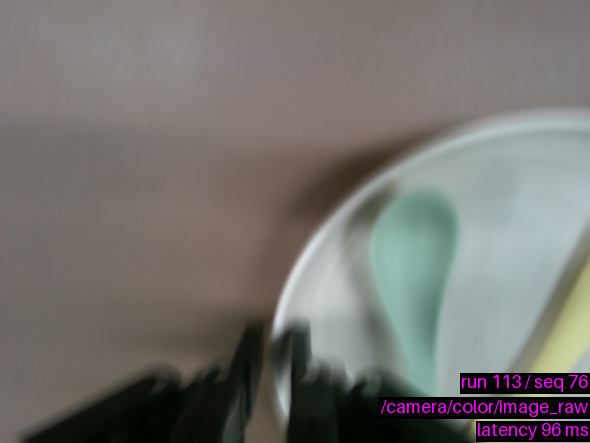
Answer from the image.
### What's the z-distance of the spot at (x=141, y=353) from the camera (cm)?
About 17.6 centimetres

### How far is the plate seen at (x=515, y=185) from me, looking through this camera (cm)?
About 14.5 centimetres

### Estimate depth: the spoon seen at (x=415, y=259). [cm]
About 14.5 centimetres

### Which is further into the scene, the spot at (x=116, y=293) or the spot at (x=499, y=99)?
The spot at (x=116, y=293)

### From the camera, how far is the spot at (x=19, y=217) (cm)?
About 15.5 centimetres

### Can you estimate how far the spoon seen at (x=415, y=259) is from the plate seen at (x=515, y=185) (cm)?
About 5.1 centimetres

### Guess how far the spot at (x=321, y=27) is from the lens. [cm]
About 13.4 centimetres

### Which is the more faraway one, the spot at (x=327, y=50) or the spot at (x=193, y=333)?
The spot at (x=193, y=333)

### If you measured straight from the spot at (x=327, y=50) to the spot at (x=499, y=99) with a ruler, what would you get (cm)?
About 7.1 centimetres

